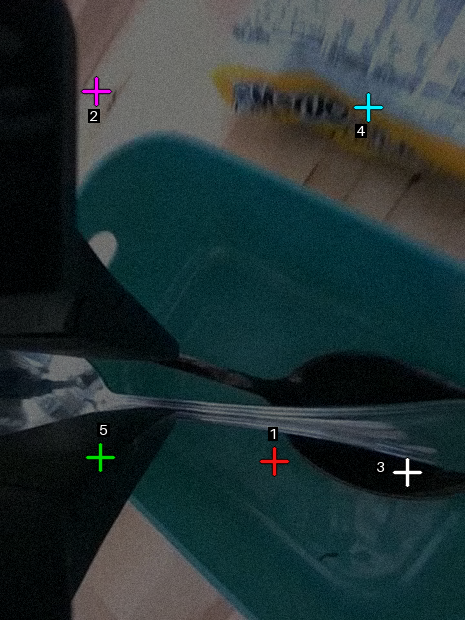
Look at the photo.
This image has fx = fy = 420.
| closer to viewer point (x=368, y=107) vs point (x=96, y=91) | Point (x=368, y=107) |
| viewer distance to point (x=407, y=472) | 4.8 inches |
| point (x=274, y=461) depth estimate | 5.8 inches |
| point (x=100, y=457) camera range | 2.7 inches |
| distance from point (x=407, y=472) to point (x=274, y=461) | 1.8 inches |
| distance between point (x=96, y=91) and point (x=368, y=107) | 6.2 inches |
